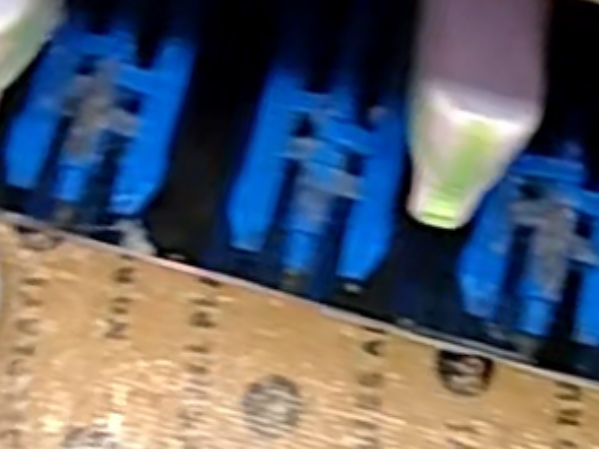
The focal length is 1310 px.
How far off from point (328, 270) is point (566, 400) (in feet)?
0.493

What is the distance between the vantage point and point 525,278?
77.6cm

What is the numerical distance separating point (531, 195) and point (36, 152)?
293 millimetres

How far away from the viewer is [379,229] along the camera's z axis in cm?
77.1

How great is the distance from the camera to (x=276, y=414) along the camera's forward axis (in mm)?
701

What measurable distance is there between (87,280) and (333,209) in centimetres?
15.2

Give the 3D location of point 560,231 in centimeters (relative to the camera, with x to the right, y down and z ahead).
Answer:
(15.0, 0.5, 78.7)

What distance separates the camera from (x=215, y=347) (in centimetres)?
70.7

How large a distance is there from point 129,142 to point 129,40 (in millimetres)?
64

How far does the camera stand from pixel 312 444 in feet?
2.294

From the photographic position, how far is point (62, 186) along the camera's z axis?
755 millimetres

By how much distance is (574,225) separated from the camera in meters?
0.790

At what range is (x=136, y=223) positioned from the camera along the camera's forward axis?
770 millimetres

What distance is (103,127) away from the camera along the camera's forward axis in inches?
30.20

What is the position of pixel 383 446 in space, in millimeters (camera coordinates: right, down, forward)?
(44, 118, 702)

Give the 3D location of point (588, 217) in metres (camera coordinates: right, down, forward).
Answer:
(0.167, -0.003, 0.791)

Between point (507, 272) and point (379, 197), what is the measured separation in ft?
0.288
